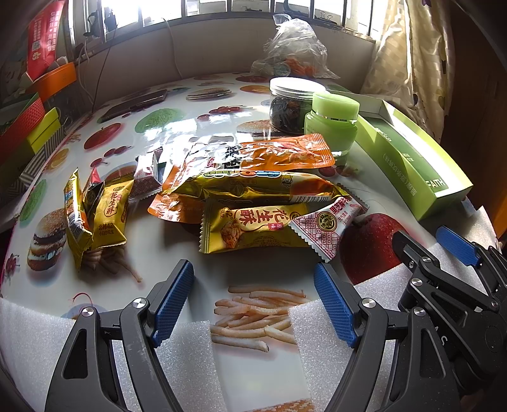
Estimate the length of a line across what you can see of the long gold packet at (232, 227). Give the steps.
Physical span ≈ 5.6 cm
Endpoints: (201, 227), (288, 227)
Span in pixels = 288 - 201 = 87 px
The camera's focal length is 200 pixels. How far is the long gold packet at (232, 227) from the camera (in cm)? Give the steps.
Distance from the camera = focal length * physical span / span in pixels = 200 * 5.6 / 87 = 12.9 cm
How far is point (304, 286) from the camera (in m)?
0.116
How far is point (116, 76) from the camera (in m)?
0.386
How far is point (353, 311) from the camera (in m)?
0.066
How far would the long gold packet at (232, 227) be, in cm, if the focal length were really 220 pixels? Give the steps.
Distance from the camera = focal length * physical span / span in pixels = 220 * 5.6 / 87 = 14.2 cm
